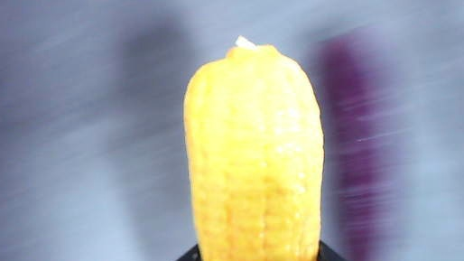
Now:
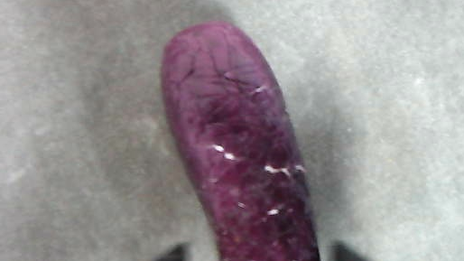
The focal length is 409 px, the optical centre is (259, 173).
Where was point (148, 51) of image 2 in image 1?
[288, 40]
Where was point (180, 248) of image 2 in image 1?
on the gripper
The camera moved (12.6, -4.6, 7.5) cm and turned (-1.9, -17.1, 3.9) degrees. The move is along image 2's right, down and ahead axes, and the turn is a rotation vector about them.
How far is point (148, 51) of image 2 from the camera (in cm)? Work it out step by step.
Match in image 1: (288, 40)
Lens distortion: small
With the camera's turn undone = (288, 40) rotated by (1.9, 17.1, -3.9) degrees = (408, 9)
Shift in x = 408 - 148 = 260 px
Pixels from centre = 408 - 259 = 149 px
Depth = (focal length × move right - pixels from centre × move ahead) / shift = (409 × 12.6 - 149 × 7.5) / 260 = (5153.4 - 1117.5) / 260 = 4035.9 / 260 = 15.5 cm
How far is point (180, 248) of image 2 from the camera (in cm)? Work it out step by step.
Match in image 1: it moves with the camera, so can't triangulate
Depth ≈ 12.6 cm
